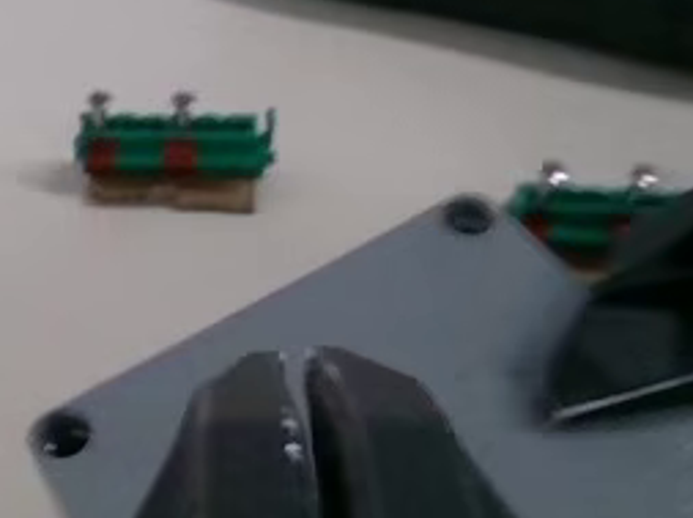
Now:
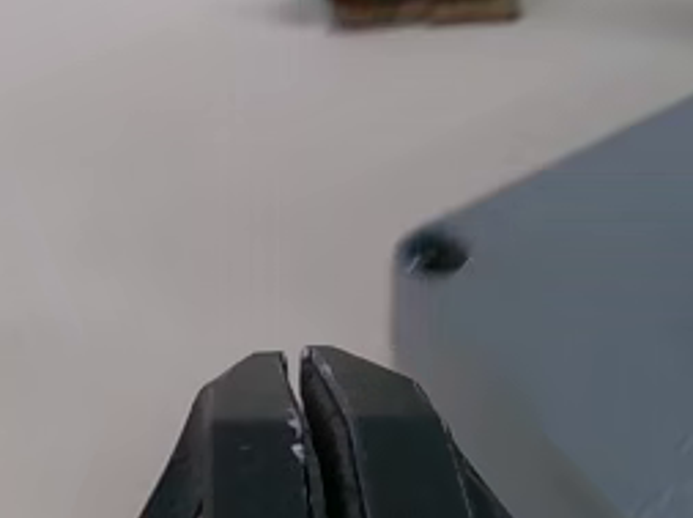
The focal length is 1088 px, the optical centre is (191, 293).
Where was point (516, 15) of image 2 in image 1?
[251, 209]
